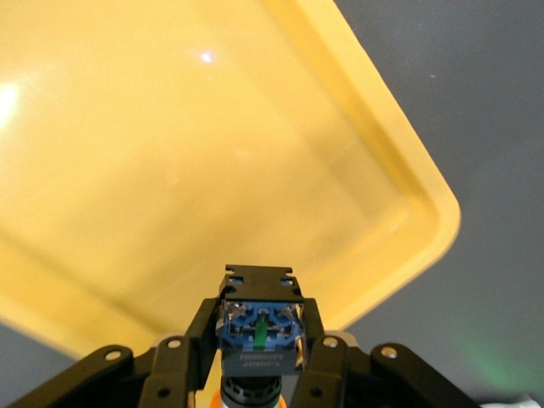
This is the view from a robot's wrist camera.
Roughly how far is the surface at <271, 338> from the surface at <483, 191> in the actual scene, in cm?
21.5 cm
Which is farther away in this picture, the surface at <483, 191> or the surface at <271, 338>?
the surface at <483, 191>
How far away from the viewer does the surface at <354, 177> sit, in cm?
23.0 cm
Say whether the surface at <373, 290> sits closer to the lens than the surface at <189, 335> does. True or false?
false
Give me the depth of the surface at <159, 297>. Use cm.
24.8 cm
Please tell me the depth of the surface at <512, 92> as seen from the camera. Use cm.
22.5 cm
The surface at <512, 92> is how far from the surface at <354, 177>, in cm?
12.3 cm
